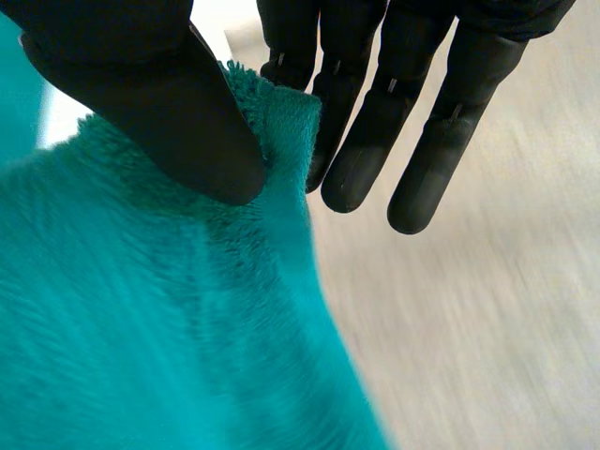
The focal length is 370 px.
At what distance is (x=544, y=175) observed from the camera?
0.582 metres

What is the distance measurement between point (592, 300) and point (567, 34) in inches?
18.50

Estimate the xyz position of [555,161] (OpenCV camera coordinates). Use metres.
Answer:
(0.413, -0.096, 0.584)

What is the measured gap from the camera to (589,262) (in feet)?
1.727

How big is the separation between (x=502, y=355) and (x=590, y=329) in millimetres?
120

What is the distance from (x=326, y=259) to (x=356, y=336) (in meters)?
0.133

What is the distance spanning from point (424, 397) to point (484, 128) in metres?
0.449

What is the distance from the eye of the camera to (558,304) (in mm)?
519

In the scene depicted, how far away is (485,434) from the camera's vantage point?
1.608 feet

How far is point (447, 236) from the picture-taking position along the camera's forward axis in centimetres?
58.9

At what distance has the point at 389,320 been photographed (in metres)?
0.570

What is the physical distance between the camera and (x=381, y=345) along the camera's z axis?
56.1 cm

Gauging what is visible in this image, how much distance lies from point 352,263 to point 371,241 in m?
0.049

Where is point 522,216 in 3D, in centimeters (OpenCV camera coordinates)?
(35.2, -0.9, 57.0)

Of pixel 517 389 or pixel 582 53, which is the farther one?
pixel 582 53

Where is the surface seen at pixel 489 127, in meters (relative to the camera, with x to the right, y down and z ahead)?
(0.332, -0.162, 0.631)

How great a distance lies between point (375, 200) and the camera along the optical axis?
2.103 ft

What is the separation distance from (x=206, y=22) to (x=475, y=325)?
73.3cm

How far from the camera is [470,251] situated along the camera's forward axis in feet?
1.880
